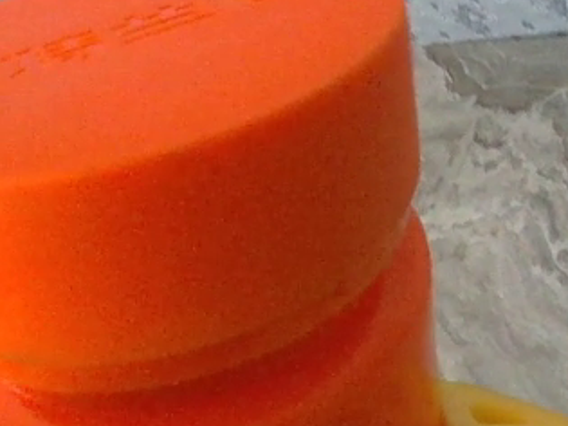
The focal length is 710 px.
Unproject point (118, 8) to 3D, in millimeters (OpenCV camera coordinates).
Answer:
(-17, -21, 69)

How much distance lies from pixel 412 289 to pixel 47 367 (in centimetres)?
3.3

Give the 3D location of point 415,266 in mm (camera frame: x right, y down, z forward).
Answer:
(12, 5, 69)

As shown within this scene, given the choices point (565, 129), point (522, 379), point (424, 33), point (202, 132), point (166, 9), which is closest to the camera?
point (202, 132)

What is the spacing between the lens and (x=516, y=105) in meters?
0.650

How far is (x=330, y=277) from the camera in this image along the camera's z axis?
0.186 feet

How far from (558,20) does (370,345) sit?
2.143 ft

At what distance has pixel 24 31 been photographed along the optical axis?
6.8 centimetres

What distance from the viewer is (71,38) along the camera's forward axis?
0.213 feet

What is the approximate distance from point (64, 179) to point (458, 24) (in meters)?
0.745

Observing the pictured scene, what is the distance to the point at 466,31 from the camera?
2.446ft

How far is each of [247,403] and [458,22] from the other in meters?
0.730

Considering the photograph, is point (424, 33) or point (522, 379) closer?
point (522, 379)

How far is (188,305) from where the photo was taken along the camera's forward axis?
0.051 meters

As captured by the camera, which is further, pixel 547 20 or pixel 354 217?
pixel 547 20

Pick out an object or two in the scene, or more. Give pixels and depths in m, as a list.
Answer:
- bottle (183, 318): 0.052 m

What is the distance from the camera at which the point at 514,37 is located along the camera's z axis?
2.310 feet

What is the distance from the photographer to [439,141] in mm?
710
